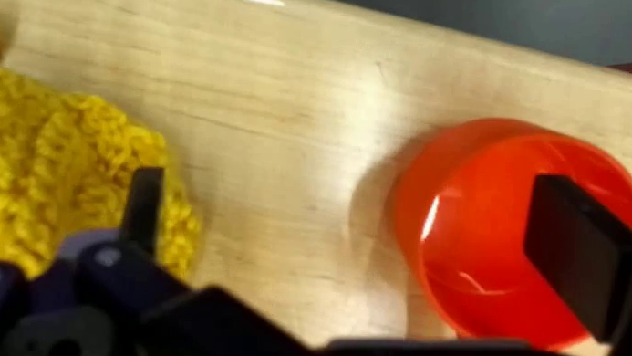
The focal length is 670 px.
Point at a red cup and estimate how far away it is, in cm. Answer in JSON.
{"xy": [457, 250], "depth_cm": 21.1}
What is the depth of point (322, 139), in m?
0.22
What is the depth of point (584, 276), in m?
0.14
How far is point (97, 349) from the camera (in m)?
0.12
